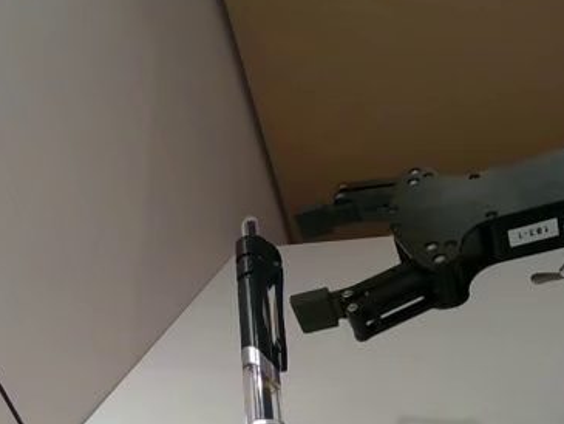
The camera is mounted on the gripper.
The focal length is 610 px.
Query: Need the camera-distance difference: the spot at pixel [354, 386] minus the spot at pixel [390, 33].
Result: -0.228 m
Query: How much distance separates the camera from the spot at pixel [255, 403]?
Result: 0.163 m
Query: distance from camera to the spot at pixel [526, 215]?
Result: 0.280 m
